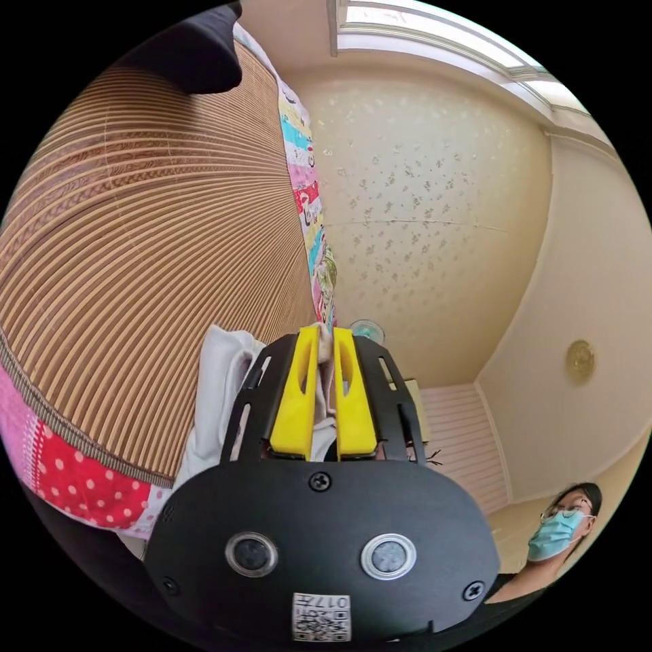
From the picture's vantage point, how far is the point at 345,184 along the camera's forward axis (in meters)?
1.44

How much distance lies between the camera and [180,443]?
0.22 m

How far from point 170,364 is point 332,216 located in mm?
1860

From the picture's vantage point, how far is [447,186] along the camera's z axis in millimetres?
1320

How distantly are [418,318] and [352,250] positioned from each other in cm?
125.3

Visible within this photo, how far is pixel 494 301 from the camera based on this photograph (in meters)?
2.11

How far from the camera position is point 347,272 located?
81.10 inches

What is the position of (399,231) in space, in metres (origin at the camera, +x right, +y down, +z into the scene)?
(0.700, -1.035, 1.706)

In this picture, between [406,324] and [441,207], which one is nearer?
[441,207]

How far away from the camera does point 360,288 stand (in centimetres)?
218.5

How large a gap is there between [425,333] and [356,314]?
106.8cm

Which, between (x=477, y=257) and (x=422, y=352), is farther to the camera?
(x=422, y=352)

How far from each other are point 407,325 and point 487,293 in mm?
1251

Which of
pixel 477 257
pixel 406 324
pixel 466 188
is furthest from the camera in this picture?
pixel 406 324

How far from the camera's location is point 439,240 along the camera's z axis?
1709 mm

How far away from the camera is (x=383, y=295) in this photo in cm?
223.0

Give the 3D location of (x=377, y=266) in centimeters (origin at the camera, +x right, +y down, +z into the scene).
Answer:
(51.2, -73.5, 199.1)

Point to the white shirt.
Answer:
(221,386)
